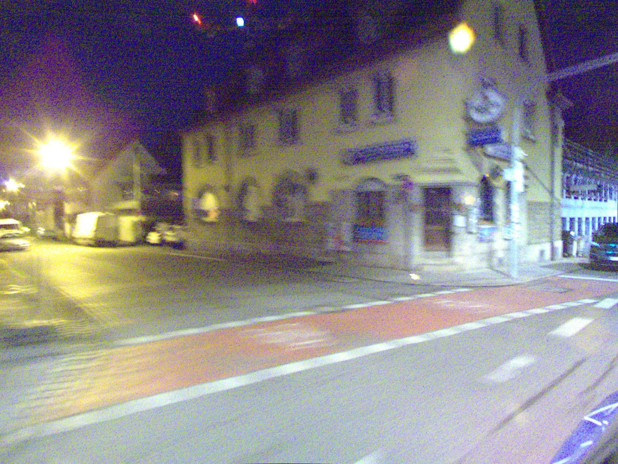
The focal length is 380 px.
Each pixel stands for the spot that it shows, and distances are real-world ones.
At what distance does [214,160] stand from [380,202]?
11.5 meters

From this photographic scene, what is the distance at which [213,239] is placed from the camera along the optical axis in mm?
21804

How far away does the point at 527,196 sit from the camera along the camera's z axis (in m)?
16.1

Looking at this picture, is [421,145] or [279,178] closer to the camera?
[421,145]

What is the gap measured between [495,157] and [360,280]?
724cm

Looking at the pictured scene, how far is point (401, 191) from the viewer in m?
12.7

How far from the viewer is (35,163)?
514 centimetres

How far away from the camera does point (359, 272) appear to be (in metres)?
12.0

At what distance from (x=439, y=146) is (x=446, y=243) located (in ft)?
10.2

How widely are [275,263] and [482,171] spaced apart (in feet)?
25.9

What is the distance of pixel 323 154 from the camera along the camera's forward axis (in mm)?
15187

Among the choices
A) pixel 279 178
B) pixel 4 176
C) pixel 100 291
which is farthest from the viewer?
pixel 279 178

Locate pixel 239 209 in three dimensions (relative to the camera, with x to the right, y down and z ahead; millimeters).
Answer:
(-3682, -1148, 20037)

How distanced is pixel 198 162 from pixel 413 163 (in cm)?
1499

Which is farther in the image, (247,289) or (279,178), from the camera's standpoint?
(279,178)

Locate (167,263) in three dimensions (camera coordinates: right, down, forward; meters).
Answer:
(-5.52, 1.20, 14.72)

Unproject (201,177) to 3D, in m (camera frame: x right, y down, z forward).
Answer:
(-6.47, -3.16, 22.71)

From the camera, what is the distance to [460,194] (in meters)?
12.4

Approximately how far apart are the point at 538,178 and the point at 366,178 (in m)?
8.55

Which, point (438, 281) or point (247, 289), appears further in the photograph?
point (438, 281)

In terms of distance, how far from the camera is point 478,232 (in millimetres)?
12940

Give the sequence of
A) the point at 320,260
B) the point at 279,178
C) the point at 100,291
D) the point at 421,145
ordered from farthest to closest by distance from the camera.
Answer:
the point at 279,178
the point at 320,260
the point at 421,145
the point at 100,291

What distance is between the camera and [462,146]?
39.8ft
